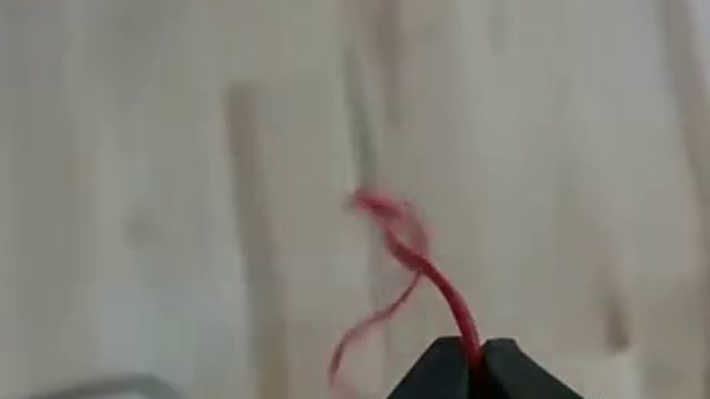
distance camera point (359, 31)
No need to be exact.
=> About 24 centimetres.
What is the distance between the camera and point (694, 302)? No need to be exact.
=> About 23 centimetres.
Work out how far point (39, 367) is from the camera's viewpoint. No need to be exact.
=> About 22 centimetres.
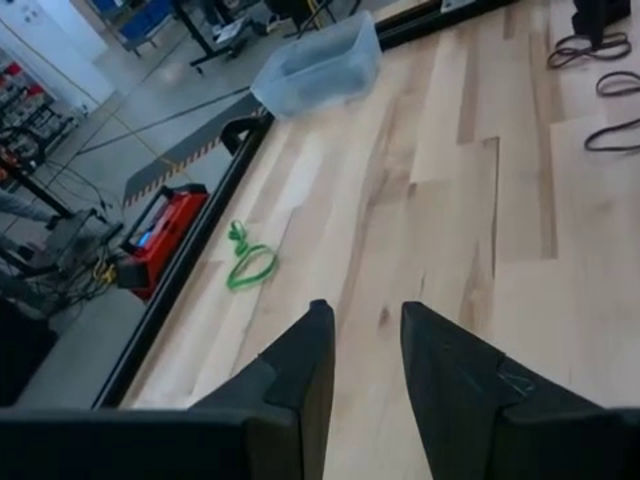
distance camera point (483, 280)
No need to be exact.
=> About 32 centimetres.
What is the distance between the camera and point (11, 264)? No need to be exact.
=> About 278 centimetres.
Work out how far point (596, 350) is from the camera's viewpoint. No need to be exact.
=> About 25 centimetres.
